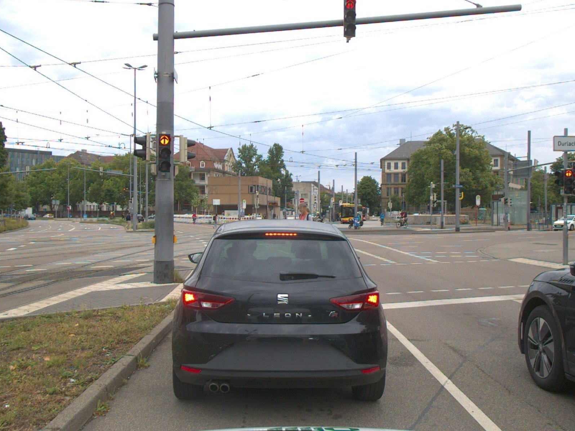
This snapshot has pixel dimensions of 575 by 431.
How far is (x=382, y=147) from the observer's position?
120ft

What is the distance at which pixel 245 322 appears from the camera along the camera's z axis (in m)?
4.15

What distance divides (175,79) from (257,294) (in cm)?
969

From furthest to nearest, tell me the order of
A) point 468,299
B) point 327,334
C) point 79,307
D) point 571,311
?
point 468,299
point 79,307
point 571,311
point 327,334

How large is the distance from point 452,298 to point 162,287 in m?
5.92

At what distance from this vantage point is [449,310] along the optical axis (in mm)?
9701

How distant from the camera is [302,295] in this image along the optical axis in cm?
420

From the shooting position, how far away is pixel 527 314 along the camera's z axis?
583 cm

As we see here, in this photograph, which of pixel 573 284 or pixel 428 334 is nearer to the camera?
pixel 573 284

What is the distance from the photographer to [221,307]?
4256mm

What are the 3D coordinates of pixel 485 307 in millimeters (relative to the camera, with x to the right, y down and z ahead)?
(3425, 1523, 10077)

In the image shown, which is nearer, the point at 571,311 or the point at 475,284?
the point at 571,311

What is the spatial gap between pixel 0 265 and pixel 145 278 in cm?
699

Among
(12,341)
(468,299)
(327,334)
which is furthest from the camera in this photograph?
(468,299)

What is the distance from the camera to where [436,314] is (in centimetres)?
941

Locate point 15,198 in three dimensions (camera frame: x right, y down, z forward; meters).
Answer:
(-34.38, -2.06, 73.03)

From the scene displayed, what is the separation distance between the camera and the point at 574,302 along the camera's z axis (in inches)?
192

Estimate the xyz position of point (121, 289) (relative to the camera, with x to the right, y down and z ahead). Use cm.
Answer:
(-340, 145, 1184)

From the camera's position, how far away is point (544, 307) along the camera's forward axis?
540 centimetres

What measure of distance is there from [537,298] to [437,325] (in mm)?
2859

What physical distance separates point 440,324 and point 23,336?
5538mm

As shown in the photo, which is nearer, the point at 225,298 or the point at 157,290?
the point at 225,298

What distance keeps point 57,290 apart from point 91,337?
19.7 ft
